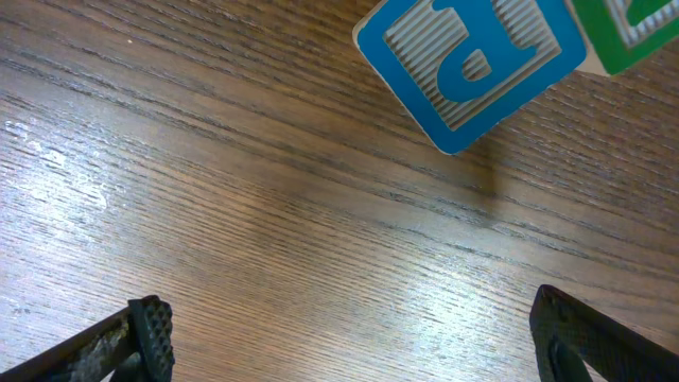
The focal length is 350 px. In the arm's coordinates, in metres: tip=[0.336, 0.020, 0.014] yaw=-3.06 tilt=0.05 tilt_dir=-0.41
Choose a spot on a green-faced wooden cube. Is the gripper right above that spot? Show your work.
Green-faced wooden cube: at (637, 25)
Spot straight below the gripper: (341, 261)
Offset right in the picture ≈ 0.049 m
Offset up in the picture ≈ 0.071 m
Picture right, in the arm's axes = (cos(yaw), sin(yaw)) = (cos(-3.06), sin(-3.06)) = (-0.997, -0.082)
Picture up, in the arm's axes = (-sin(yaw), cos(yaw)) = (0.082, -0.997)
Move = offset right × picture right + offset up × picture up = 0.049 × (-0.997, -0.082) + 0.071 × (0.082, -0.997) = (-0.043, -0.075) m
Target = tip + move = (0.336, 0.020) + (-0.043, -0.075) = (0.293, -0.055) m
Distance to move = √((-0.043)² + (-0.075)²) = 0.086 m
Lined up (within 0.02 m)? 0.086 ≥ 0.02, so no
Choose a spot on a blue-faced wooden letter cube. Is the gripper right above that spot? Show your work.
Blue-faced wooden letter cube: at (473, 64)
Spot straight below the gripper: (341, 261)
Offset right in the picture ≈ 0.023 m
Offset up in the picture ≈ 0.065 m
Picture right, in the arm's axes = (cos(yaw), sin(yaw)) = (cos(-3.06), sin(-3.06)) = (-0.997, -0.082)
Picture up, in the arm's axes = (-sin(yaw), cos(yaw)) = (0.082, -0.997)
Move = offset right × picture right + offset up × picture up = 0.023 × (-0.997, -0.082) + 0.065 × (0.082, -0.997) = (-0.018, -0.067) m
Target = tip + move = (0.336, 0.020) + (-0.018, -0.067) = (0.318, -0.047) m
Distance to move = √((-0.018)² + (-0.067)²) = 0.069 m
Lined up (within 0.02 m)? 0.069 ≥ 0.02, so no
